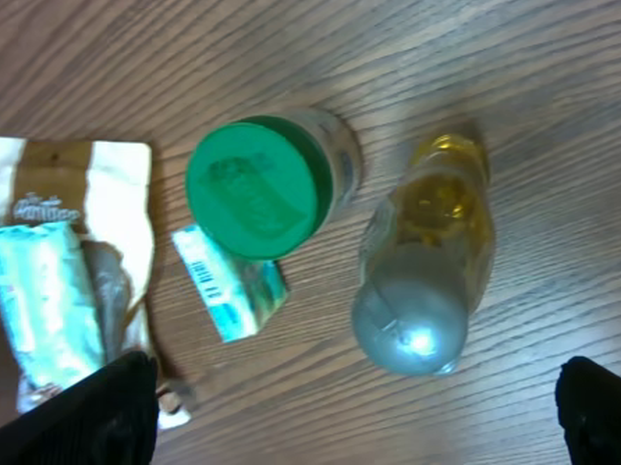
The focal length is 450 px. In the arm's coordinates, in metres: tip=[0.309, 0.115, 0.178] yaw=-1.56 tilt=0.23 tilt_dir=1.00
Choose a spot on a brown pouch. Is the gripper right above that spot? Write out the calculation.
Brown pouch: pixel (75, 181)
Going straight down, the gripper lands at: (386, 323)
Error right in the picture ≈ -0.237 m
Error up in the picture ≈ -0.009 m (measured in the arm's xy plane; from this camera angle, the point appears above the landing spot)
Picture right, in the arm's axes = (cos(yaw), sin(yaw)) = (cos(-1.56), sin(-1.56)) = (0.011, -1.000)
Picture up, in the arm's axes = (-sin(yaw), cos(yaw)) = (1.000, 0.011)
Move = error right × picture right + error up × picture up = -0.237 × (0.011, -1.000) + (-0.009) × (1.000, 0.011) = (-0.012, 0.237) m
Goal = tip + move = (0.309, 0.115) + (-0.012, 0.237) = (0.297, 0.352) m
Length of the move = √((-0.012)² + 0.237²) = 0.237 m
Lined up (within 0.02 m)? 0.237 ≥ 0.02, so no
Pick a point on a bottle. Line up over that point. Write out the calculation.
Bottle: pixel (428, 240)
Going straight down, the gripper lands at: (386, 323)
Error right in the picture ≈ 0.008 m
Error up in the picture ≈ 0.015 m
Picture right, in the arm's axes = (cos(yaw), sin(yaw)) = (cos(-1.56), sin(-1.56)) = (0.011, -1.000)
Picture up, in the arm's axes = (-sin(yaw), cos(yaw)) = (1.000, 0.011)
Move = error right × picture right + error up × picture up = 0.008 × (0.011, -1.000) + 0.015 × (1.000, 0.011) = (0.015, -0.008) m
Goal = tip + move = (0.309, 0.115) + (0.015, -0.008) = (0.324, 0.107) m
Length of the move = √(0.015² + (-0.008)²) = 0.017 m
Lined up already (within 0.02 m)? 0.017 < 0.02, so yes
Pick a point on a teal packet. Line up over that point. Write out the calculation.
Teal packet: pixel (240, 284)
Going straight down, the gripper lands at: (386, 323)
Error right in the picture ≈ -0.108 m
Error up in the picture ≈ -0.060 m (measured in the arm's xy plane; from this camera angle, the point appears above the landing spot)
Picture right, in the arm's axes = (cos(yaw), sin(yaw)) = (cos(-1.56), sin(-1.56)) = (0.011, -1.000)
Picture up, in the arm's axes = (-sin(yaw), cos(yaw)) = (1.000, 0.011)
Move = error right × picture right + error up × picture up = -0.108 × (0.011, -1.000) + (-0.060) × (1.000, 0.011) = (-0.061, 0.107) m
Goal = tip + move = (0.309, 0.115) + (-0.061, 0.107) = (0.248, 0.222) m
Length of the move = √((-0.061)² + 0.107²) = 0.123 m
Lined up already (within 0.02 m)? 0.123 ≥ 0.02, so no
